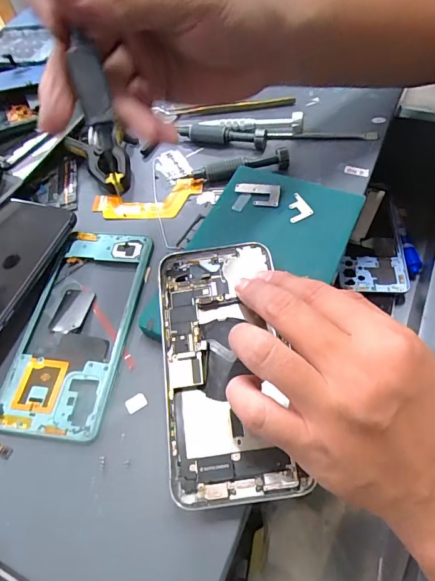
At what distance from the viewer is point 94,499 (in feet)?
0.76

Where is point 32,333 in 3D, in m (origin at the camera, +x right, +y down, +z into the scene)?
(-0.135, 0.031, 0.294)

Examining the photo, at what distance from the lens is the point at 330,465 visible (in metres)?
0.19

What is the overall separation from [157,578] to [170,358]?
0.12 meters

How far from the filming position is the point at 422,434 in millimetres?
188

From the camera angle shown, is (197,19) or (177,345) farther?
(177,345)

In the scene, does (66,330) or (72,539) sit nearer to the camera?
(72,539)

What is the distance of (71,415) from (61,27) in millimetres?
214

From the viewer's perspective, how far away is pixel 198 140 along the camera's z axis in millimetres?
385

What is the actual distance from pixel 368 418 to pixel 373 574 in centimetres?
17.4

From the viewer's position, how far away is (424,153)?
47.4 cm

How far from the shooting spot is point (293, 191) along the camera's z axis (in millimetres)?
317

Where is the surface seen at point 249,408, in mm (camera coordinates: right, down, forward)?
(15, 56, 190)

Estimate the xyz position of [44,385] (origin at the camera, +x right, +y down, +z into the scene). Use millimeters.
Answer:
(-115, 63, 269)

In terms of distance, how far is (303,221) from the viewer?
30.1 cm

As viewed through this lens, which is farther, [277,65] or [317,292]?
[277,65]

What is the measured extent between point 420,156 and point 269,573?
0.45 m

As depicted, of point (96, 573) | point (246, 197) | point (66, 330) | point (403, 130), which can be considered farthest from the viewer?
point (403, 130)

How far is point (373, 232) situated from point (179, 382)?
343 millimetres

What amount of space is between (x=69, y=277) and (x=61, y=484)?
152mm

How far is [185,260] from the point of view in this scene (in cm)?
28.8

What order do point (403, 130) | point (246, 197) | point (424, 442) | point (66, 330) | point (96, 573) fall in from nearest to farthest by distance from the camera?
point (424, 442)
point (96, 573)
point (66, 330)
point (246, 197)
point (403, 130)

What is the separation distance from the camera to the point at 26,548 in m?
0.22
